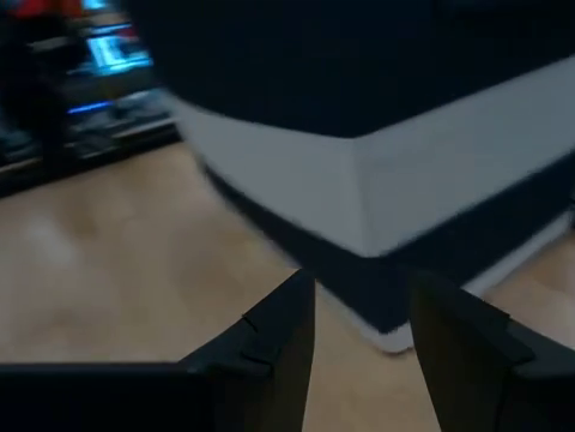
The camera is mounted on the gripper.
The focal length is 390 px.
the bin at <418, 156> depth ... 17 centimetres
depth separation point <476, 157> to point <59, 215> ... 33 centimetres
depth reading for point <495, 130> ... 19 centimetres
depth at point <267, 262> ... 36 centimetres
